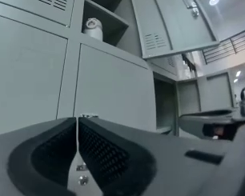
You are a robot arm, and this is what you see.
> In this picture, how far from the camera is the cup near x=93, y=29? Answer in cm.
around 32.5 centimetres
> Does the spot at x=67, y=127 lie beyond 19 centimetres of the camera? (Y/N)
N
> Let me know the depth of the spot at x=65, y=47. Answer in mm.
around 199 millimetres
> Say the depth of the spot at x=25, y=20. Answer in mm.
around 135 millimetres
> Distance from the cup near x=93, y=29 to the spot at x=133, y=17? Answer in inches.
around 9.4 inches
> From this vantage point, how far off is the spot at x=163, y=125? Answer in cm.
around 71.4 centimetres
